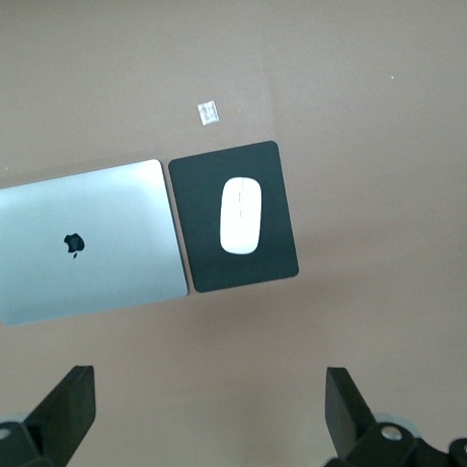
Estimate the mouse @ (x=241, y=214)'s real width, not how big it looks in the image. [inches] Best guess: 2.4 in.
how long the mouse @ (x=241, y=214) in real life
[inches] Looks like 4.5 in.
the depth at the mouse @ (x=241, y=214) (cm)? Looks like 58.4 cm.
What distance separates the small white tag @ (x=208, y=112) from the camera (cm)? The small white tag @ (x=208, y=112) sits about 56.3 cm away.
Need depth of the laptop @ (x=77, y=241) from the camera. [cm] Close to 59.5 cm.
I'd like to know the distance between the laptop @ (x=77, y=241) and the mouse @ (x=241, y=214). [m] About 0.253 m.
